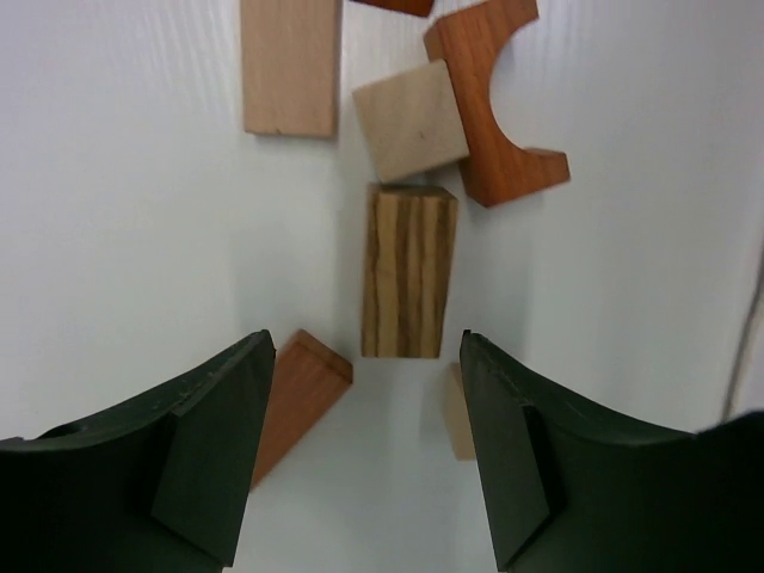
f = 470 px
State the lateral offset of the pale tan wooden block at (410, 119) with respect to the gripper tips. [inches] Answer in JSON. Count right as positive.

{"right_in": 0.6}

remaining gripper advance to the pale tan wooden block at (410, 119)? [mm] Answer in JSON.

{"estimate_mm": 51}

